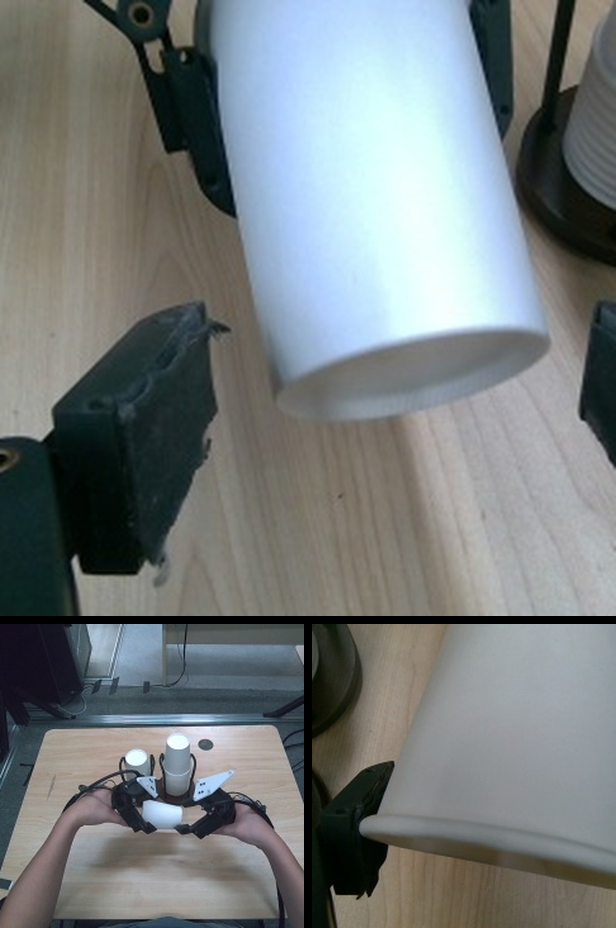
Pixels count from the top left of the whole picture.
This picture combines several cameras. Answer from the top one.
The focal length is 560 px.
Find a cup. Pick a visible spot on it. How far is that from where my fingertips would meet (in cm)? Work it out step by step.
Where the fingertips would meet: at (397, 339), depth ~ 11.2 cm
Cup: at (388, 232), depth ~ 9.9 cm
Ahead = object depth - fingertip depth = 9.9 - 11.2 = -1.3 cm
Right of the fingertips ~ -0.2 cm
Down from the fingertips ~ -2.0 cm
Straight-line distance = sqrt(ahead**2 + right**2 + down**2) = sqrt((-1.3)**2 + (-0.2)**2 + (-2.0)**2) = 2.4 cm
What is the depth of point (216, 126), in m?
0.128
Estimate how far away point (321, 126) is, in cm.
10.4
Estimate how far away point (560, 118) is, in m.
0.249
